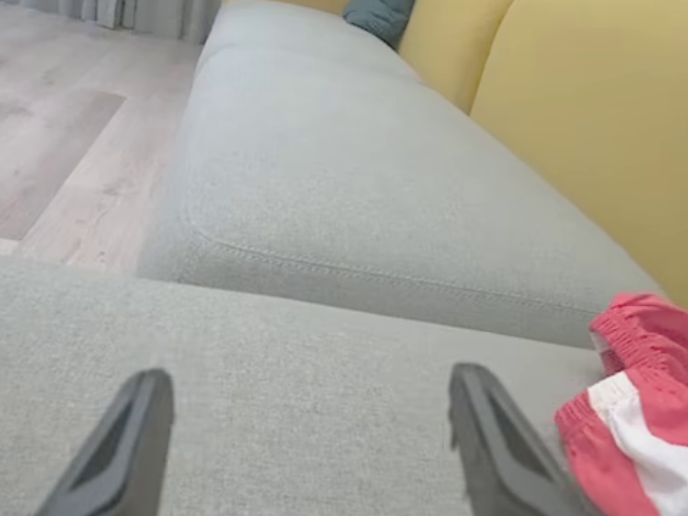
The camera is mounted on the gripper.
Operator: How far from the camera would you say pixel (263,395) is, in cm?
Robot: 34.2 centimeters or so.
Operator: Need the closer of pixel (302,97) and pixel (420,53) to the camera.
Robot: Pretty sure it's pixel (302,97).
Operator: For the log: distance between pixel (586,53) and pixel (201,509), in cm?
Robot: Somewhere around 112.7 centimeters.
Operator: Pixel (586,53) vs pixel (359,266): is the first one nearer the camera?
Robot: No
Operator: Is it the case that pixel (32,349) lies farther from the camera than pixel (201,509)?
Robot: Yes
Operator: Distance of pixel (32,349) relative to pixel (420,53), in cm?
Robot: Roughly 194.5 centimeters in a straight line.
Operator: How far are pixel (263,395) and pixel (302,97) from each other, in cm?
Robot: Best guess: 80.6 centimeters.
